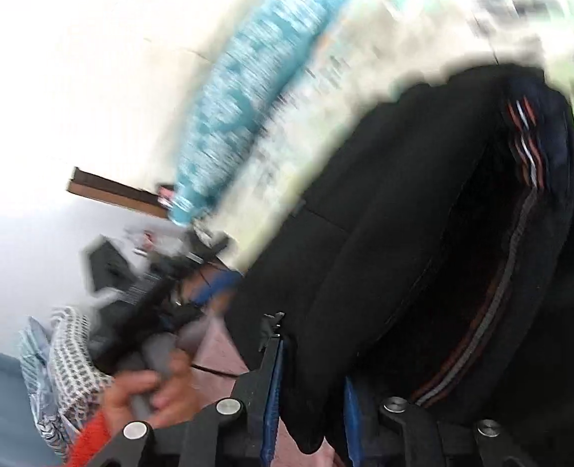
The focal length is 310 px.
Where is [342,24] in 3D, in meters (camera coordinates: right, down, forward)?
(0.102, -0.431, 0.521)

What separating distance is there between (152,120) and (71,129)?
0.922 feet

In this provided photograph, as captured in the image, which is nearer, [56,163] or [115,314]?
[115,314]

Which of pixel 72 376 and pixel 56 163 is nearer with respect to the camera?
pixel 72 376

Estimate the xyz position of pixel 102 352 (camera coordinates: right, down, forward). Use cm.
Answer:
(-17.2, 10.2, 23.1)

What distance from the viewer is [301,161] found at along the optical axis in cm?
45.9

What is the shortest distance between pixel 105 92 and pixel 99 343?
82.4cm

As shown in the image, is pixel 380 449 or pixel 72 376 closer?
pixel 380 449

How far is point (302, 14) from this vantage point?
1.927ft

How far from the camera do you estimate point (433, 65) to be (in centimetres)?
26.2

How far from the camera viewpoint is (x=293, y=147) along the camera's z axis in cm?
51.1

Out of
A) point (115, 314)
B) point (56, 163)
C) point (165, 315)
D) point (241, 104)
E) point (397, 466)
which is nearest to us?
point (397, 466)

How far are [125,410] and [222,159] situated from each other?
545 mm

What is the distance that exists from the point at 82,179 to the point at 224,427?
1042mm

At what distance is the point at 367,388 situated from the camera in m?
0.08

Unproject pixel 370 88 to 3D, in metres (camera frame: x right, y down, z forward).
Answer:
(0.103, -0.191, 0.359)

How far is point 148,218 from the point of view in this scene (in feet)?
3.57

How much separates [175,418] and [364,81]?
1.483ft

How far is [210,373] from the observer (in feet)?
1.12

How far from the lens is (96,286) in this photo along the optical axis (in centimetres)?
26.3

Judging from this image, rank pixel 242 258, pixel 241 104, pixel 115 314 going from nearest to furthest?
pixel 115 314, pixel 242 258, pixel 241 104

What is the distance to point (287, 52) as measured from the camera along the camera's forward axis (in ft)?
2.01

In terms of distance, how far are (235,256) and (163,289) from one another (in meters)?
0.35
